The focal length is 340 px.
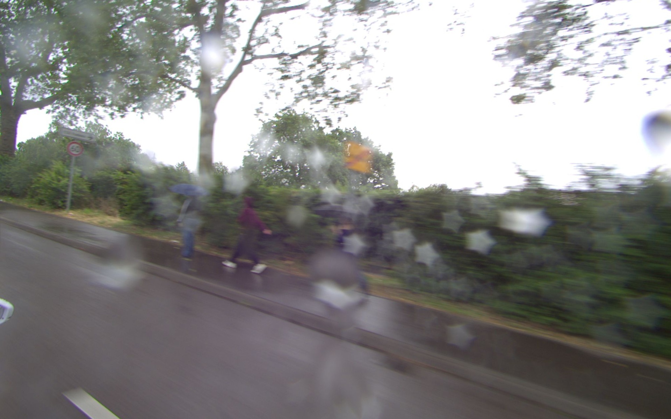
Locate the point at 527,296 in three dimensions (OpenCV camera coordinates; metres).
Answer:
(3.48, 1.36, 6.29)

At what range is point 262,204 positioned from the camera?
9.50 metres

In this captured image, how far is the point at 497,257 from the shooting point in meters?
5.99

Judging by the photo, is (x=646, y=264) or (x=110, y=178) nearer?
(x=646, y=264)

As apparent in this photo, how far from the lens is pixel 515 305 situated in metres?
5.96

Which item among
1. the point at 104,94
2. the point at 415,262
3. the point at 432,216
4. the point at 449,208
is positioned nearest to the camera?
the point at 449,208

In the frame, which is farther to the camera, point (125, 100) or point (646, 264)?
point (125, 100)

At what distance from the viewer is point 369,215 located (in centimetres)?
1331

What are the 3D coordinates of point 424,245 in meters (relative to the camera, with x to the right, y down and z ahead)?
(1.76, 0.53, 6.99)

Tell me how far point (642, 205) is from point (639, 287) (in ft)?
3.93

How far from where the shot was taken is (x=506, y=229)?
6257mm

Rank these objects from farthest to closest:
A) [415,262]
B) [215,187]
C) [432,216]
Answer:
1. [215,187]
2. [415,262]
3. [432,216]

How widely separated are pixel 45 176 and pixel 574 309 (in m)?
19.5

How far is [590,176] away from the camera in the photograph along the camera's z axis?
253 inches

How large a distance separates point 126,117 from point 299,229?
35.5 ft

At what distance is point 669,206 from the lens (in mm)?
5220

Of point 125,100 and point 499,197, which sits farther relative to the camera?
point 125,100

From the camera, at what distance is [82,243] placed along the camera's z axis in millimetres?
8757

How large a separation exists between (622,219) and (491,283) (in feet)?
7.30

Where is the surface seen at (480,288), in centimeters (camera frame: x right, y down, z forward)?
(271, 128, 652)

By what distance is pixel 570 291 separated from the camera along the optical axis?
568cm

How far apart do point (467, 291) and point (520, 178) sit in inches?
94.1

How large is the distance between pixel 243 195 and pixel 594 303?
8073mm
